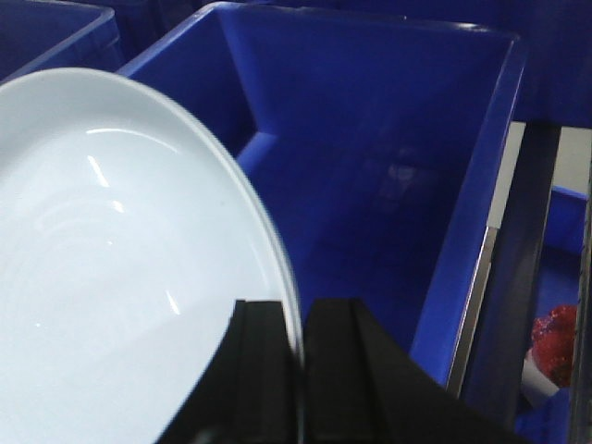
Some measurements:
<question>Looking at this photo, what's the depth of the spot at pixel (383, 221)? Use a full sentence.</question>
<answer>Seen from the camera, the spot at pixel (383, 221) lies at a depth of 19.9 inches.</answer>
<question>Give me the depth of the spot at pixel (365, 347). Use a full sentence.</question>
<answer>From where the picture was taken, the spot at pixel (365, 347) is about 3.7 inches away.</answer>
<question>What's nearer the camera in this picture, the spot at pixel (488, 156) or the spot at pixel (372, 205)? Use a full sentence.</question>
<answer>Between the spot at pixel (488, 156) and the spot at pixel (372, 205), the one closer to the camera is the spot at pixel (488, 156).</answer>
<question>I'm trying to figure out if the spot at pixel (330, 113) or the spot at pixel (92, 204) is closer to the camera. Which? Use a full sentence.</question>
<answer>In the depth comparison of the spot at pixel (330, 113) and the spot at pixel (92, 204), the closer one is the spot at pixel (92, 204).</answer>
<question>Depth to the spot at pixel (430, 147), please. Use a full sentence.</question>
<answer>In camera coordinates, the spot at pixel (430, 147) has a depth of 20.9 inches.</answer>
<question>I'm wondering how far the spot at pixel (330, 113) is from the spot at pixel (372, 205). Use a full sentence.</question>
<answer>As the crow flies, the spot at pixel (372, 205) to the spot at pixel (330, 113) is 5.2 inches.</answer>
